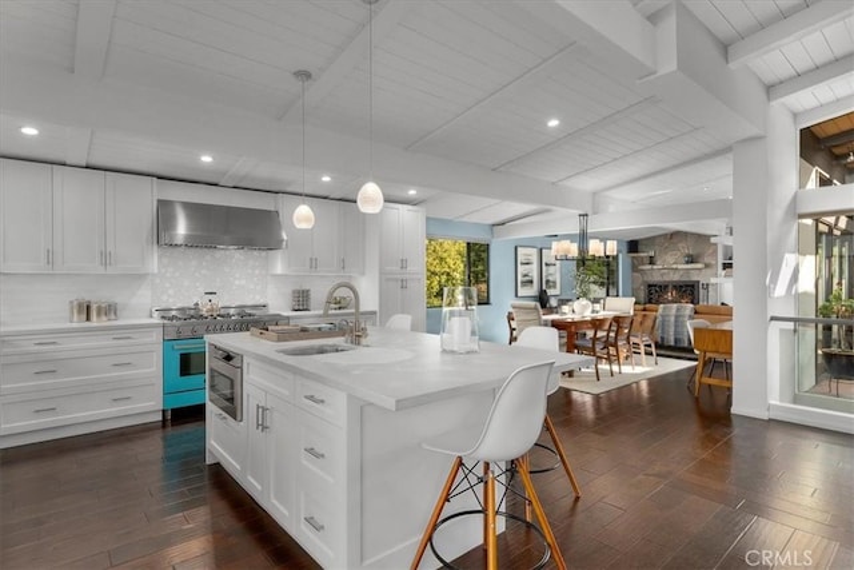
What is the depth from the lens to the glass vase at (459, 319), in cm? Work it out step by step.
Edges: (459, 286), (459, 353)
True size across the line of sight ≈ 35.2 cm
Size in the image = 353 - 286 = 67 px
Focal length ≈ 460 px
Depth = focal length · true size / size in the image = 460 · 35.2 / 67 = 241.7 cm
